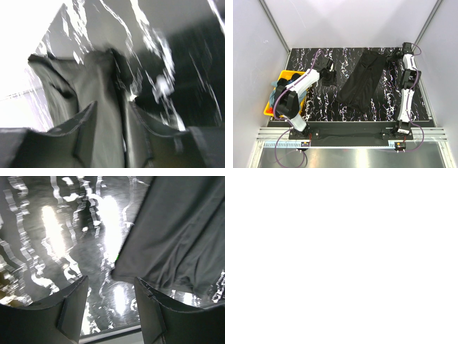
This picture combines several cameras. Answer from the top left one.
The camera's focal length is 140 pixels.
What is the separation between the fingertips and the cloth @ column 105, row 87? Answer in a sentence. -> The cloth @ column 105, row 87 lies roughly 0.8 inches from the fingertips.
